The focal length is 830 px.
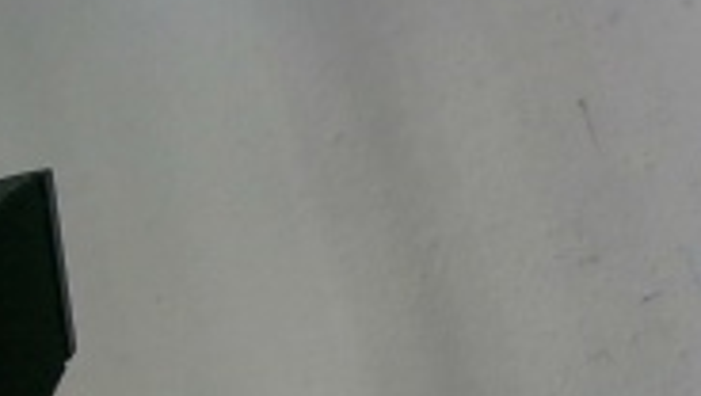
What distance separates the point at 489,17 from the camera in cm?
23.6

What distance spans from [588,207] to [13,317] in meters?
0.182

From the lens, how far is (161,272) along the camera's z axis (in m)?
0.238

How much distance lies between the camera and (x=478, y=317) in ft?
0.784

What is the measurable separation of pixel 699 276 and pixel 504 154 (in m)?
0.066

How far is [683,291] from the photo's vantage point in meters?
0.239

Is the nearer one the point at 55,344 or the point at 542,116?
the point at 55,344

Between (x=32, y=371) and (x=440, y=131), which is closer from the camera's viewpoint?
(x=32, y=371)

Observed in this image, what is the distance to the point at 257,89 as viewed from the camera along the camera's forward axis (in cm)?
23.6

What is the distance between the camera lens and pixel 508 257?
0.239 m

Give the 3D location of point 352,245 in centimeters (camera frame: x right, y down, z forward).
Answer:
(0.1, 1.3, 23.8)

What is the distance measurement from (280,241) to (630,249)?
101 mm

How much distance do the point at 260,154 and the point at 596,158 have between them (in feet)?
0.316

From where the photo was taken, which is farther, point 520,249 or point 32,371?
point 520,249

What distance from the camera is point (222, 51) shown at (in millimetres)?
236

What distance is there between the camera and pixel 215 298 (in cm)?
23.8

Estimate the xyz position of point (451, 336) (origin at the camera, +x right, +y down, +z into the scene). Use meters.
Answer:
(0.029, 0.039, 0.239)

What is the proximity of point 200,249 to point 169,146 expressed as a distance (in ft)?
0.101

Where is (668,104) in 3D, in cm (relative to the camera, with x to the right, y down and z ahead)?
(9.2, -2.7, 23.8)

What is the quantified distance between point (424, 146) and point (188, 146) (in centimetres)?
6.8

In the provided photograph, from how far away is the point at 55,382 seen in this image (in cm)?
10.0
